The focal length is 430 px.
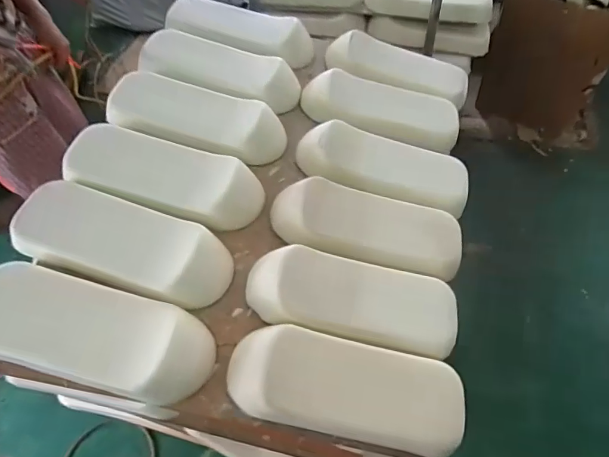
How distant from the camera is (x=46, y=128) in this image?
1.36 m

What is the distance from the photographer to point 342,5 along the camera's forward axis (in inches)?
61.31

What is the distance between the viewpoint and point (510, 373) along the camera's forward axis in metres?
1.32

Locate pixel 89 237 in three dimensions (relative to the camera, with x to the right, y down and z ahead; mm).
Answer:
(-513, 21, 1070)

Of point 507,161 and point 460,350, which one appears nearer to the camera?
point 460,350

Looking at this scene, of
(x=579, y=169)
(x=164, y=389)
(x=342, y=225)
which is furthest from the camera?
(x=579, y=169)

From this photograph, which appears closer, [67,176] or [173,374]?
[173,374]

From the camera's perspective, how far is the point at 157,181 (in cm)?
97.1

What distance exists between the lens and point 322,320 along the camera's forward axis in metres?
0.86

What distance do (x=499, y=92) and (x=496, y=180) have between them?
42.7 cm

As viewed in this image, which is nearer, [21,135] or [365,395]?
[365,395]

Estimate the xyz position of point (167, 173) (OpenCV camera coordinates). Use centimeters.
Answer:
(-29.9, -12.0, 97.3)

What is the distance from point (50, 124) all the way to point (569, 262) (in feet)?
6.26

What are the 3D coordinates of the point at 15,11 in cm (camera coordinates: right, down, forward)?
(-77.3, -58.1, 121.0)

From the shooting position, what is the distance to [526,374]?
1.30m

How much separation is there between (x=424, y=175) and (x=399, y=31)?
838 millimetres

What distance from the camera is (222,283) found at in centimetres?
86.4

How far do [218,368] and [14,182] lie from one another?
97.8cm

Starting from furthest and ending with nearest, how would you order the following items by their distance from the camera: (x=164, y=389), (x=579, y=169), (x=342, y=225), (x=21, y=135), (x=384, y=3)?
1. (x=579, y=169)
2. (x=384, y=3)
3. (x=21, y=135)
4. (x=342, y=225)
5. (x=164, y=389)

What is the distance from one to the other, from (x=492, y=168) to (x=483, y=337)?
3.187ft

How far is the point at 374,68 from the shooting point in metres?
1.28

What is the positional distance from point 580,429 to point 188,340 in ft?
3.70

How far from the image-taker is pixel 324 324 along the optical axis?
0.86 metres
